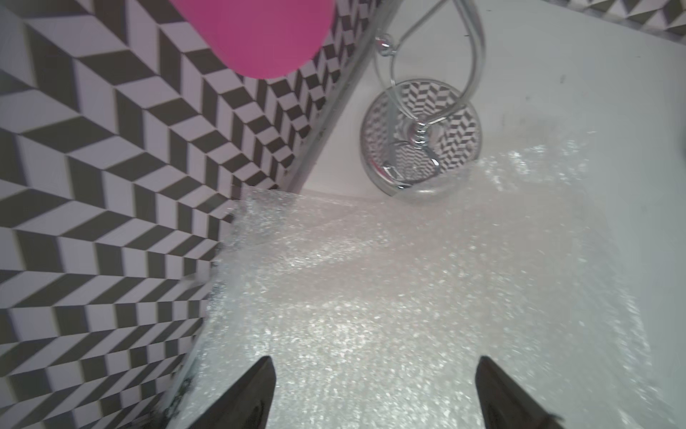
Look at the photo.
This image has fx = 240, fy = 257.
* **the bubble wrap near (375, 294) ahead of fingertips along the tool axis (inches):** 5.6
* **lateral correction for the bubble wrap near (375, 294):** right
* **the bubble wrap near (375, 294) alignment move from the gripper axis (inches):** right 1.1 / down 4.0
